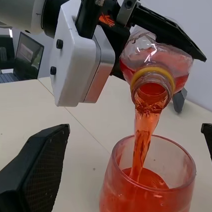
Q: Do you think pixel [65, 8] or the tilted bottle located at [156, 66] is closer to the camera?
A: pixel [65, 8]
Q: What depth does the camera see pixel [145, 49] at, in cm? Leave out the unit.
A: 15.5
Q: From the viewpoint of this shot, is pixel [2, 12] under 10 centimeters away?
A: no
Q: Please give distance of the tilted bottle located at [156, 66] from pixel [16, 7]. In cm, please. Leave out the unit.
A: 12.2
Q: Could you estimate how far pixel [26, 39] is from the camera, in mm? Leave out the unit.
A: 957
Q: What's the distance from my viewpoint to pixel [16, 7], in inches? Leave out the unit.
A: 6.5
